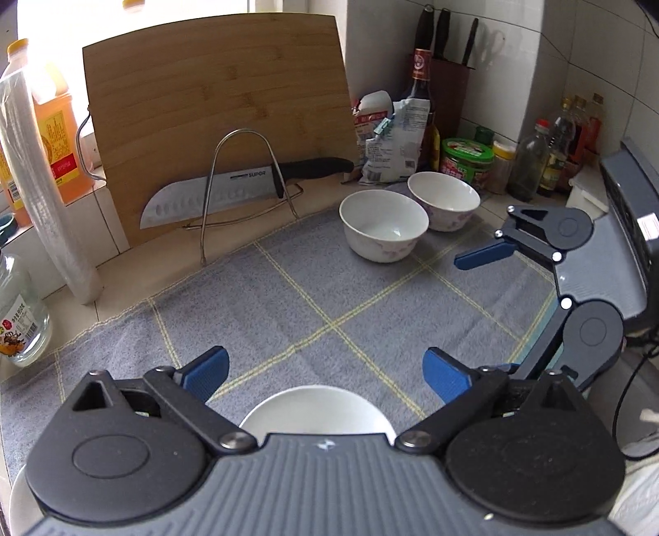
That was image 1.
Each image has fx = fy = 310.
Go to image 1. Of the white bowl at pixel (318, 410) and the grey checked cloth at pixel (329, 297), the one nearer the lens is the white bowl.
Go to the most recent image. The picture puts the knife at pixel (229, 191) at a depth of 35 cm.
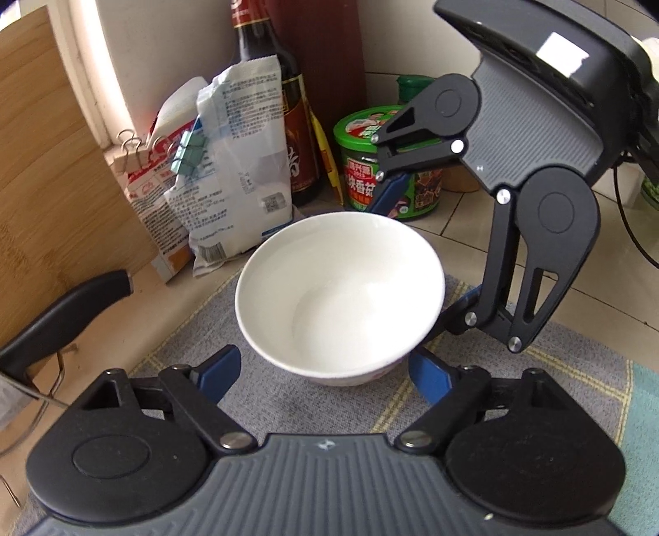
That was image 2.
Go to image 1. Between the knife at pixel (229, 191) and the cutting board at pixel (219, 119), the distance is 9 cm.
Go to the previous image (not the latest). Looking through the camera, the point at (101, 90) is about 21 cm away.
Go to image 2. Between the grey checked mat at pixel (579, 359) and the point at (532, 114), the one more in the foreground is the point at (532, 114).
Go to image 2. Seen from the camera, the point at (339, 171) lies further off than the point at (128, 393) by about 20 cm.
